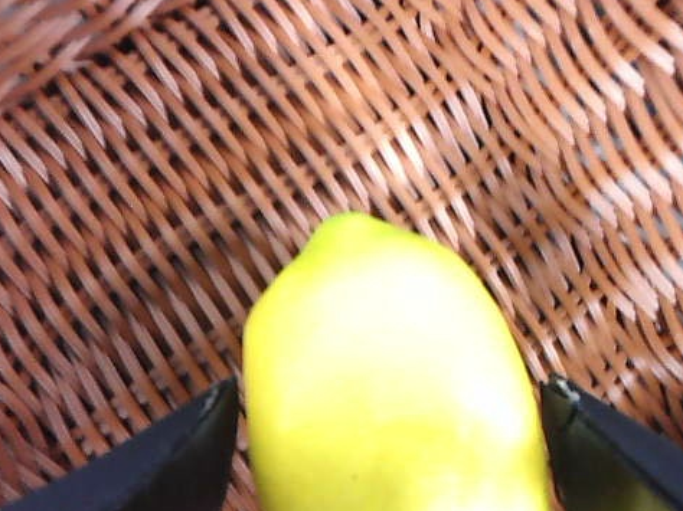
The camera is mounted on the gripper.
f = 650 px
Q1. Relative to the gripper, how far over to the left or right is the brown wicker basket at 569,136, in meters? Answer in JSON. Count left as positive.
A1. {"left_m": -0.041}

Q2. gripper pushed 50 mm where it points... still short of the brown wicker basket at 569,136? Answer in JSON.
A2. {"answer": false}

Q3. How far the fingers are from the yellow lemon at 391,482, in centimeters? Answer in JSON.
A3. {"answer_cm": 2.6}

